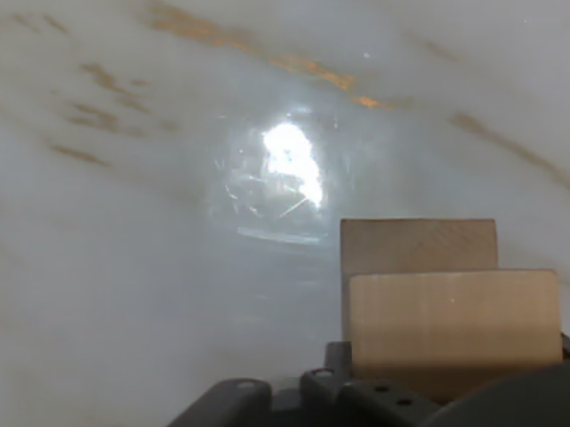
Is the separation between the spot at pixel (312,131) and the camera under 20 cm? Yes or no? no
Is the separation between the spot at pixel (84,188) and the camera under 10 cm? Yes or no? no
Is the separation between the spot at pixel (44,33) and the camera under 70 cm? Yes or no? yes
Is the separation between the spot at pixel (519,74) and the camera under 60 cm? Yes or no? yes
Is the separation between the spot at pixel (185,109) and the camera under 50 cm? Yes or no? yes
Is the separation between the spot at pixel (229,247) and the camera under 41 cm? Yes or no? yes
